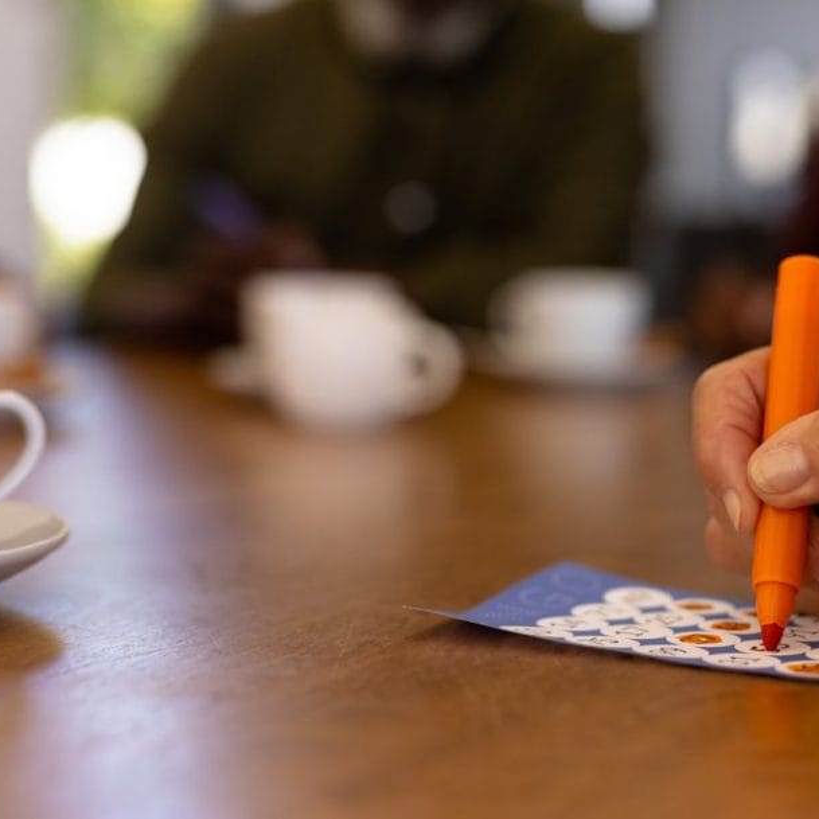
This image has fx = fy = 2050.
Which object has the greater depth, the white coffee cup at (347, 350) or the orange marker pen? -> the white coffee cup
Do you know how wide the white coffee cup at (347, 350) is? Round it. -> 8 cm
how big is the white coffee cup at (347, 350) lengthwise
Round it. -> 12 cm
